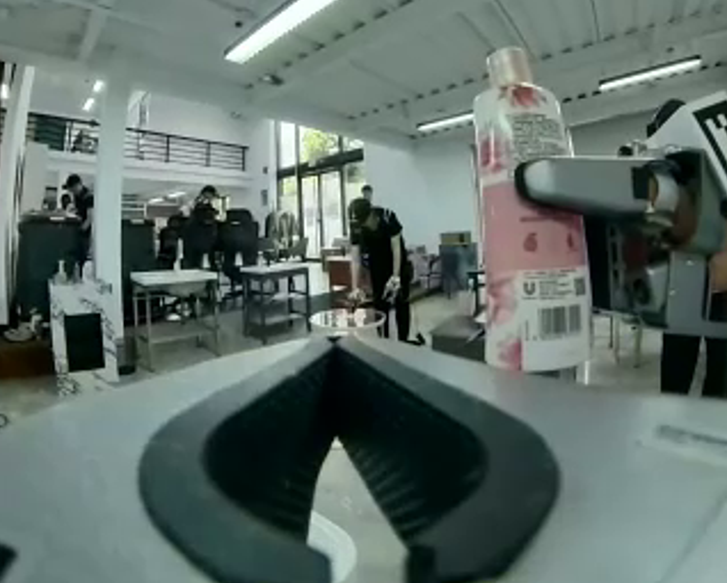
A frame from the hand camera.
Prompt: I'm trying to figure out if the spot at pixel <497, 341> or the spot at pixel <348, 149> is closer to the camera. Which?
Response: The spot at pixel <497, 341>

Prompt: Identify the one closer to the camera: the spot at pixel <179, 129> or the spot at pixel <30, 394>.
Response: The spot at pixel <30, 394>

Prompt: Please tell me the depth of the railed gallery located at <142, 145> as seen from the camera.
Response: About 4.87 m

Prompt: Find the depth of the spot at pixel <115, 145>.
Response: About 2.43 m

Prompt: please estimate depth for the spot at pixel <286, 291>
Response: About 4.47 m

